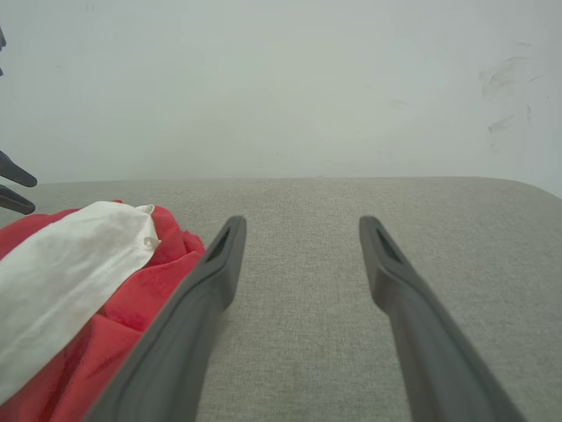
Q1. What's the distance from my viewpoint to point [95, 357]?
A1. 14.2 cm.

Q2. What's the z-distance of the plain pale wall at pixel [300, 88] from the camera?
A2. 53.6 cm.

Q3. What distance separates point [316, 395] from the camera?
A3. 16.7 cm.

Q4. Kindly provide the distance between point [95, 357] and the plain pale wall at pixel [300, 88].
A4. 51.4 cm.

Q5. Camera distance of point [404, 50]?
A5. 48.1 cm.

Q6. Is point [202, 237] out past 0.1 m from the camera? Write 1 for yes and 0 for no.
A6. 1

